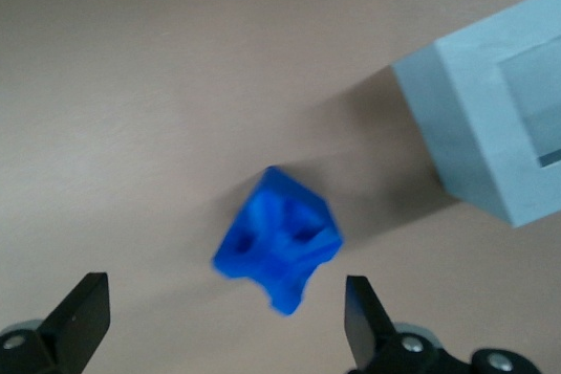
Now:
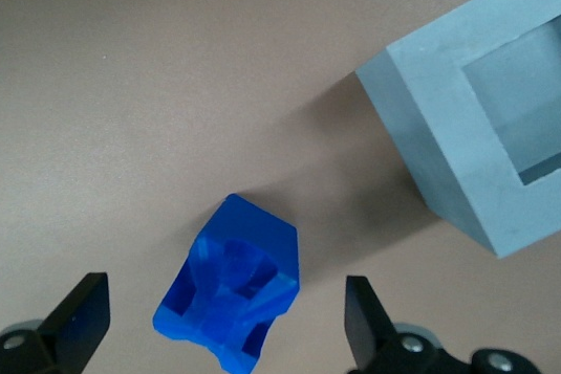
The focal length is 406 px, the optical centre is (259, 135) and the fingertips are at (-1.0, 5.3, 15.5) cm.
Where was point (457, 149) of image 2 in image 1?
[487, 133]
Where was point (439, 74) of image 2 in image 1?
[478, 68]
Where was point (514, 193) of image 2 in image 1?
[532, 173]
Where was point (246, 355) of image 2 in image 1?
[295, 294]
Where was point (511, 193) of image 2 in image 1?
[530, 173]
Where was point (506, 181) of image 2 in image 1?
[527, 163]
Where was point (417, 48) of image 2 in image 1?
[461, 44]
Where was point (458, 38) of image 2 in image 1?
[497, 38]
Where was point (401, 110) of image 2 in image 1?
[436, 99]
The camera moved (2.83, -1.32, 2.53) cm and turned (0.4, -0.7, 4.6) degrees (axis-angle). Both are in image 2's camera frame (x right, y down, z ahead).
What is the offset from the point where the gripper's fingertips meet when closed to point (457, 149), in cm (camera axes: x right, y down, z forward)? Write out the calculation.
In image 1: (487, 133)
Lens distortion: small
With the camera's turn undone = (487, 133) rotated by (-0.4, 0.7, -4.6) degrees = (493, 117)
Shift in x = 493 − 457 = 36 px
Pixels from centre = 493 − 259 = 234 px
Depth = (focal length × move right − pixels from centre × move ahead) / shift = (406 × 2.83 − 234 × 2.53) / 36 = (1148.98 − 592.02) / 36 = 556.96 / 36 = 15.5 cm
Right of the camera = (x − centre x) × depth / focal length = (457 − 259) × 15.5 / 406 = 7.6 cm
Down from the camera = (y − centre y) × depth / focal length = (149 − 135) × 15.5 / 406 = 0.5 cm
Offset = (right, down, depth) − fingertips = (7.6, 0.5, 15.5) − (-1.0, 5.3, 15.5) = (8.6, -4.8, 0.0) cm
Would the fingertips close on that exact spot? no
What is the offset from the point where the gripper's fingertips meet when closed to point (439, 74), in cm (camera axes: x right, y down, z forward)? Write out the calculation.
In image 1: (478, 68)
Lens distortion: small
With the camera's turn undone = (478, 68) rotated by (-0.4, 0.7, -4.6) degrees = (478, 53)
Shift in x = 478 − 439 = 39 px
Pixels from centre = 478 − 259 = 219 px
Depth = (focal length × move right − pixels from centre × move ahead) / shift = (406 × 2.83 − 219 × 2.53) / 39 = (1148.98 − 554.07) / 39 = 594.91 / 39 = 15.3 cm
Right of the camera = (x − centre x) × depth / focal length = (439 − 259) × 15.3 / 406 = 6.8 cm
Down from the camera = (y − centre y) × depth / focal length = (74 − 135) × 15.3 / 406 = -2.3 cm
Offset = (right, down, depth) − fingertips = (6.8, -2.3, 15.3) − (-1.0, 5.3, 15.5) = (7.8, -7.6, -0.2) cm
Would the fingertips close on that exact spot? no
